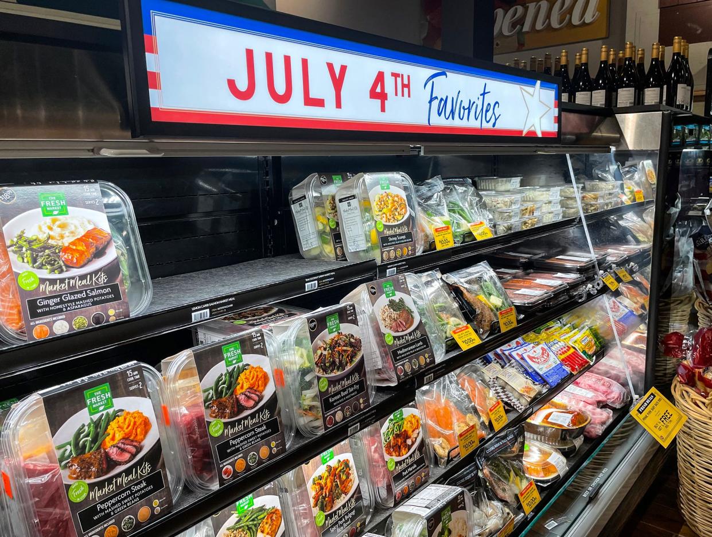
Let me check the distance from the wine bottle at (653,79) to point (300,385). around 297 centimetres
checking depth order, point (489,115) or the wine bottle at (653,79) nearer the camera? point (489,115)
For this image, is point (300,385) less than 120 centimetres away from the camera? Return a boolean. false
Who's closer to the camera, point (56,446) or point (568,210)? point (56,446)
